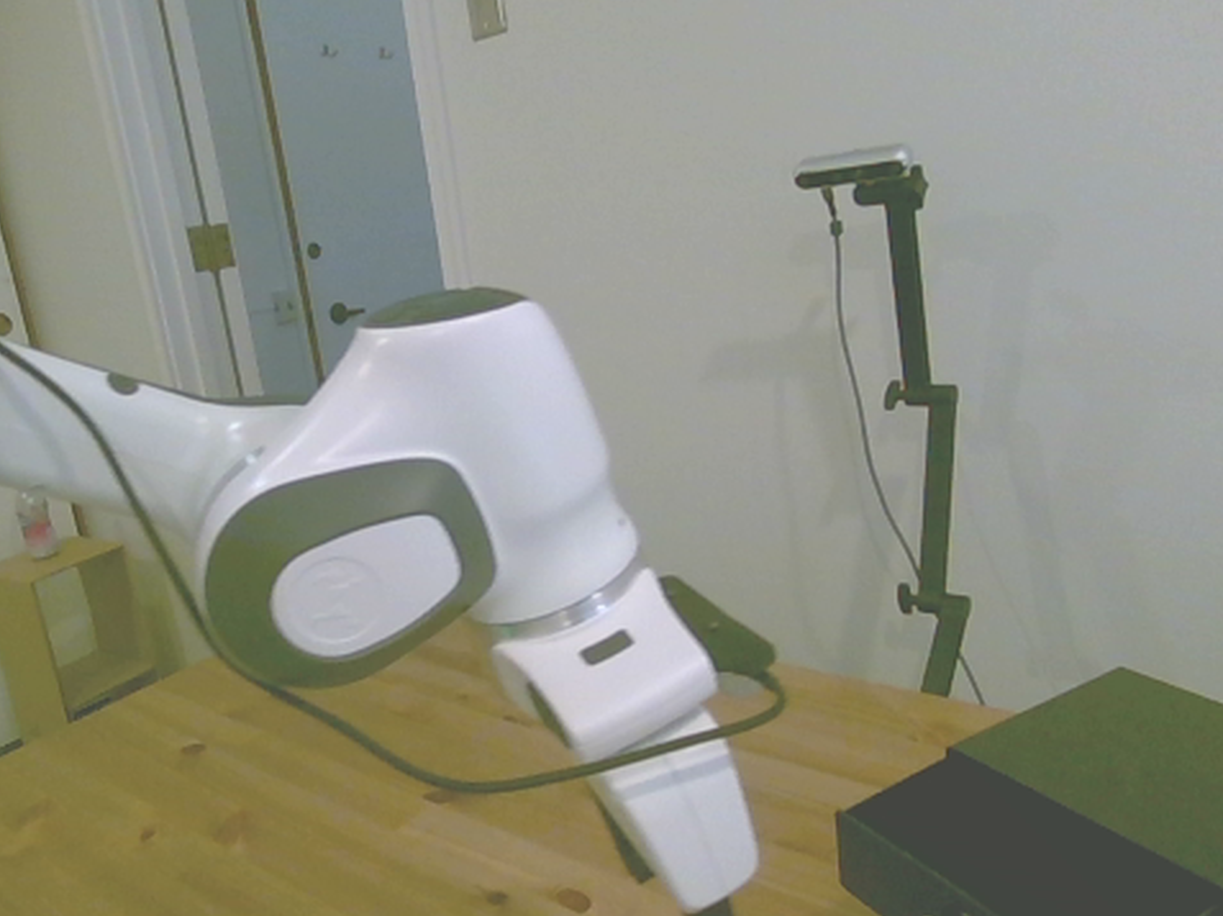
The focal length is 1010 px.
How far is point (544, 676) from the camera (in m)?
0.408
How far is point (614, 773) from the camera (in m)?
0.389
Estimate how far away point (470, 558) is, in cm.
38.4
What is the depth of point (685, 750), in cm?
39.2
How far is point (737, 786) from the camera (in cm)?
39.5
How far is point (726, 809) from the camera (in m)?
0.394
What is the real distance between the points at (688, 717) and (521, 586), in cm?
8.4
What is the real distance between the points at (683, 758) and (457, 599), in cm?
10.8
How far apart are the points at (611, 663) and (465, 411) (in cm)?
11.6
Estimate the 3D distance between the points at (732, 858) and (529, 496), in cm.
16.4
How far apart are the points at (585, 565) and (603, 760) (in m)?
0.077
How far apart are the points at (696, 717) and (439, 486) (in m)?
0.138
